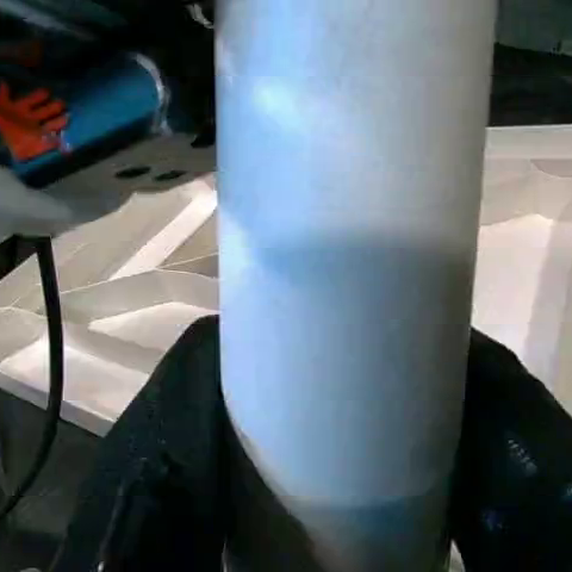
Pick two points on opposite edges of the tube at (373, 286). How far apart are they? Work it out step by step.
Real size ≈ 3.8 cm
Edge pixels: (222, 286), (471, 286)
Size in the image = 471 − 222 = 249 px
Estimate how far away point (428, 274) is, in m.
0.07
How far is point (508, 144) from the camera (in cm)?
32.8
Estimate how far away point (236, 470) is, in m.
0.08
